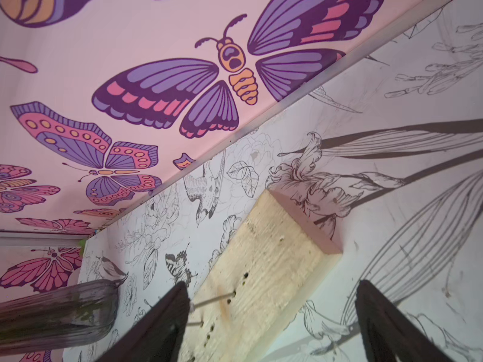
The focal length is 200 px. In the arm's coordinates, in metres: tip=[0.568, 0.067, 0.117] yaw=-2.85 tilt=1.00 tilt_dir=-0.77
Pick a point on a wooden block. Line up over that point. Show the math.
Wooden block: pixel (279, 257)
Going straight down, the gripper lands at: (347, 279)
Gap right in the image: about -0.044 m
Gap up in the image: about 0.016 m
Image right, in the arm's axes = (cos(yaw), sin(yaw)) = (cos(-2.85), sin(-2.85)) = (-0.958, -0.287)
Image up, in the arm's axes = (-sin(yaw), cos(yaw)) = (0.287, -0.958)
Move = gap right * image right + gap up * image up = -0.044 * (-0.958, -0.287) + 0.016 * (0.287, -0.958) = (0.047, -0.003) m
Goal = tip + move = (0.568, 0.067) + (0.047, -0.003) = (0.615, 0.064) m
Length of the move = sqrt(0.047^2 + (-0.003)^2) = 0.047 m
Lined up to begin with (within 0.02 m)? 0.047 >= 0.02, so no
